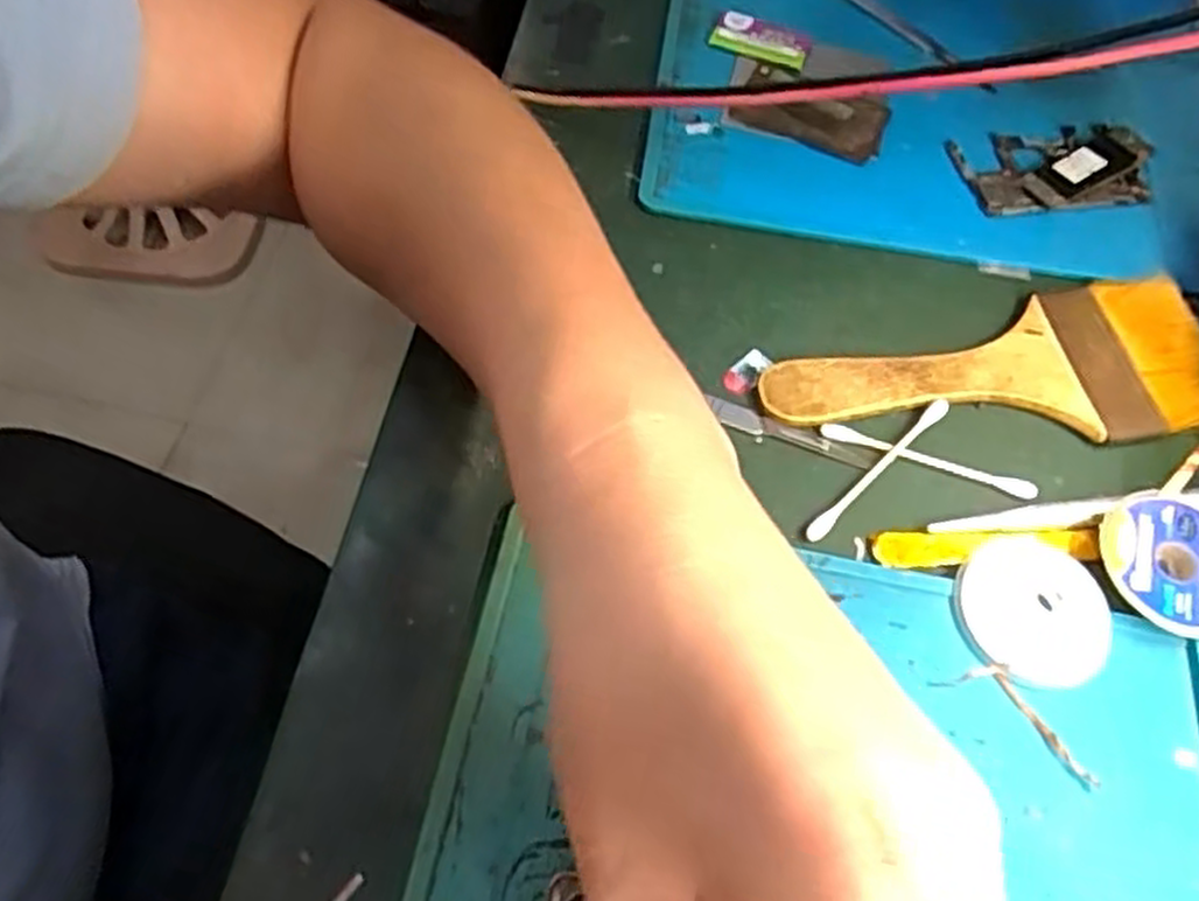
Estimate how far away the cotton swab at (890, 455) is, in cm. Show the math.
Opposite edges: (806, 540), (946, 400)
Actual size ≈ 6.5 cm
Apparent size = √((946 − 806)² + (540 − 400)²) = 198 px
Focal length ≈ 890 px
Distance from the camera = focal length × actual size ÷ apparent size = 890 × 6.5 ÷ 198 = 29.2 cm
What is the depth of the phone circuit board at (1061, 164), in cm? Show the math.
Opposite edges: (954, 169), (1153, 152)
Actual size ≈ 8.2 cm
Apparent size = √((1153 − 954)² + (169 − 152)²) = 200 px
Distance from the camera = focal length × actual size ÷ apparent size = 890 × 8.2 ÷ 200 = 36.5 cm
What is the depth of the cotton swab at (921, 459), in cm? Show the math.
Opposite edges: (821, 429), (1038, 495)
Actual size ≈ 7.5 cm
Apparent size = √((1038 − 821)² + (495 − 429)²) = 227 px
Distance from the camera = focal length × actual size ÷ apparent size = 890 × 7.5 ÷ 227 = 29.4 cm
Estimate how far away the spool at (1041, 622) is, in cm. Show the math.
Opposite edges: (955, 613), (1111, 613)
Actual size ≈ 4.6 cm
Apparent size = 1111 − 955 = 156 px
Distance from the camera = focal length × actual size ÷ apparent size = 890 × 4.6 ÷ 156 = 26.2 cm
